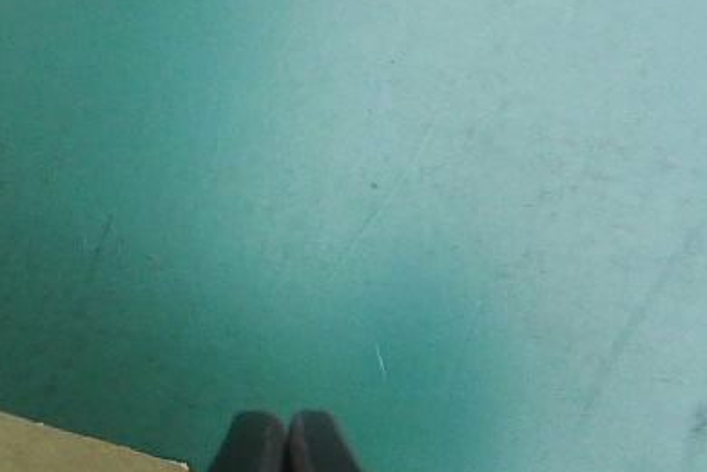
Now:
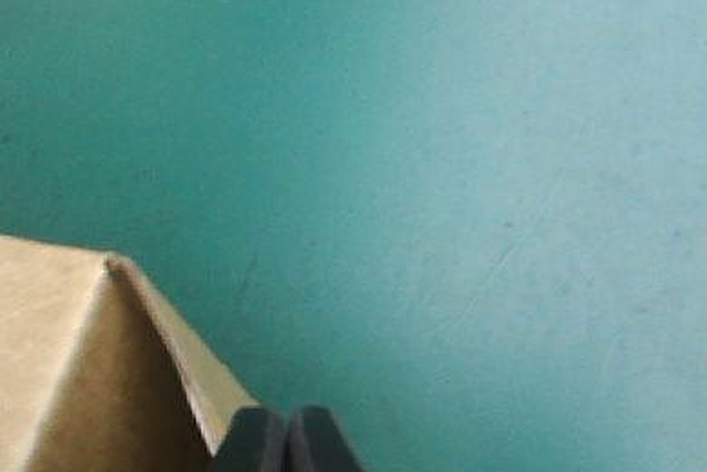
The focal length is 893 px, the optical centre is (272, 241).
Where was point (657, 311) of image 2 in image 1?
[518, 276]
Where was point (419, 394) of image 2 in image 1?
[283, 364]
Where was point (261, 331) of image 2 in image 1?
[117, 301]
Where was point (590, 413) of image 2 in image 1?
[451, 379]
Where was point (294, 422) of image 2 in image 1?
on the gripper
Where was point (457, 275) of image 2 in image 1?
[321, 240]
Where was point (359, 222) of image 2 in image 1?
[219, 184]
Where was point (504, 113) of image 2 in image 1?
[369, 67]
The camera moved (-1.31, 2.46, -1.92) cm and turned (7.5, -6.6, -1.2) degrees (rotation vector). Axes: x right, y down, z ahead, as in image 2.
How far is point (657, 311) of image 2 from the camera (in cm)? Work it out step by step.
Match in image 1: (518, 276)
Lens distortion: small
With the camera's turn undone = (518, 276) rotated by (-7.5, 6.6, 1.2) degrees = (635, 405)
Parallax in y = 405 - 311 = 94 px
Pixels from centre = 405 - 241 = 164 px
Depth = (focal length * move down - pixels from centre * move ahead) / parallax = (893 * 2.46 - 164 * (-1.92)) / 94 = (2196.78 - (-314.88)) / 94 = 2511.66 / 94 = 26.7 cm
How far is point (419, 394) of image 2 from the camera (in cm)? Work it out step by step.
Match in image 1: (283, 364)
Lens distortion: small
With the camera's turn undone = (283, 364) rotated by (-7.5, 6.6, 1.2) degrees = (384, 489)
Parallax in y = 489 - 394 = 95 px
Pixels from centre = 489 - 241 = 248 px
Depth = (focal length * move down - pixels from centre * move ahead) / parallax = (893 * 2.46 - 248 * (-1.92)) / 95 = (2196.78 - (-476.16)) / 95 = 2672.94 / 95 = 28.1 cm
